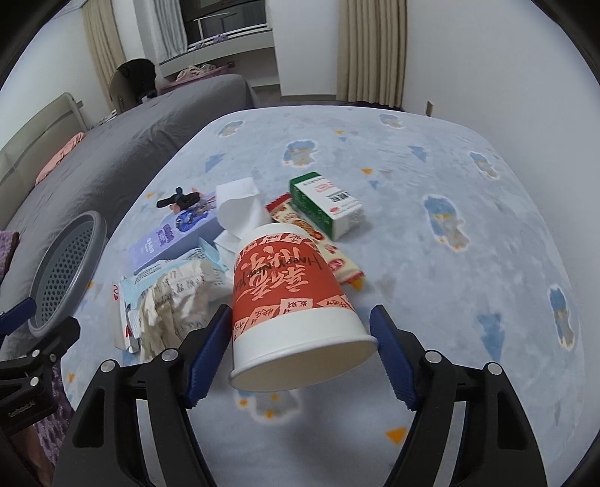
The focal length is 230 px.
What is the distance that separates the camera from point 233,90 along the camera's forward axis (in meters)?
0.873

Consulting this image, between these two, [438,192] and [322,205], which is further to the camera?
[438,192]

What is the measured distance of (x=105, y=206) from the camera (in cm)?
44.0

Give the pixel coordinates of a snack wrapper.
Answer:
[326,250]

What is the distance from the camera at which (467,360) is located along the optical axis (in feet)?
0.464

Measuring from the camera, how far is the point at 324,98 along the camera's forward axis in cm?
166.2

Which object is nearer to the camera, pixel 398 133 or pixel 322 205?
pixel 322 205

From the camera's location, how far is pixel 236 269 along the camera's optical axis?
0.126 metres

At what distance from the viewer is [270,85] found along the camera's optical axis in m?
2.033

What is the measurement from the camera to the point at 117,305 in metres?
0.185

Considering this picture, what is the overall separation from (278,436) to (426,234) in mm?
234

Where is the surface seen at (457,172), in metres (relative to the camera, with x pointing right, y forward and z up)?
(0.246, 0.287, 0.132)

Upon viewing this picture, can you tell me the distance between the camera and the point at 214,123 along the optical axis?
0.472 m

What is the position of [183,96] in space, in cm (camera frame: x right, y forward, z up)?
(-51.7, 73.0, 69.8)

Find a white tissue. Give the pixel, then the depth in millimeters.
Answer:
(239, 214), 198 millimeters

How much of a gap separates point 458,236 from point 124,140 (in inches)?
34.52

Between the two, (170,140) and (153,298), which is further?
(170,140)

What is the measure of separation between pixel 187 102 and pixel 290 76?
135.2 cm

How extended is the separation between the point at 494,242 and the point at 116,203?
2.627 feet
